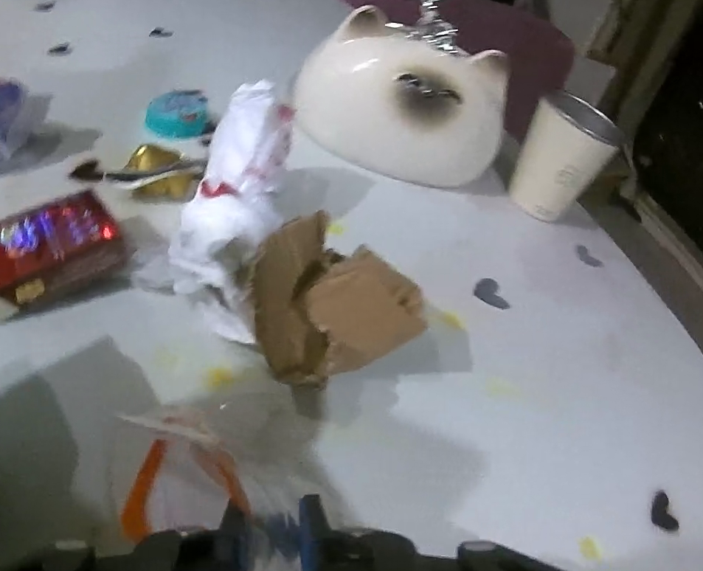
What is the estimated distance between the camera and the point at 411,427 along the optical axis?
0.900ft

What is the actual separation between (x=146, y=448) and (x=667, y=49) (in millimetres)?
2556

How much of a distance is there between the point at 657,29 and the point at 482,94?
223.1 centimetres

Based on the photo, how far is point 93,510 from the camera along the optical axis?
19.2 cm

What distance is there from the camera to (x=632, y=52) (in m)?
2.053

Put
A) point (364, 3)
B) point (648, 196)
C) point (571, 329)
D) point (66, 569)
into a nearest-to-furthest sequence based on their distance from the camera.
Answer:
point (66, 569), point (571, 329), point (364, 3), point (648, 196)

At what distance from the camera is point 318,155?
42.9 centimetres

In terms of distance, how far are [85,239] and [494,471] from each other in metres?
0.245

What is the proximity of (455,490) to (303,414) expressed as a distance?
0.085 metres

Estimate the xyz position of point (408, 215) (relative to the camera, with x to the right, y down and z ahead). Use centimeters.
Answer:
(4.3, -5.3, 40.8)

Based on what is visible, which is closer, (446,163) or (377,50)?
(377,50)

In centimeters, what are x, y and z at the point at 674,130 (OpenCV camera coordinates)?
(148.3, -75.8, 214.0)

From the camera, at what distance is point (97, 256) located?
26.0 centimetres

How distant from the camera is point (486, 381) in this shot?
0.315 metres

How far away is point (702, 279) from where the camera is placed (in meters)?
2.167

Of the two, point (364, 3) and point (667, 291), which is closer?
point (364, 3)

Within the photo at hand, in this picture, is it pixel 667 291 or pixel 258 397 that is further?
pixel 667 291

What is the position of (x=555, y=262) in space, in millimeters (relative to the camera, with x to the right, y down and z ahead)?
(168, -23, 433)

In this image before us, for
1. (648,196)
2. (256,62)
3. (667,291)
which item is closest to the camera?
(256,62)

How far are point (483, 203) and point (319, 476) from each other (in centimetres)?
29.7

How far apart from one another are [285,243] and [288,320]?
0.176 ft

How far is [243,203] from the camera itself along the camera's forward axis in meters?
0.295

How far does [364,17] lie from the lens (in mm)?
388
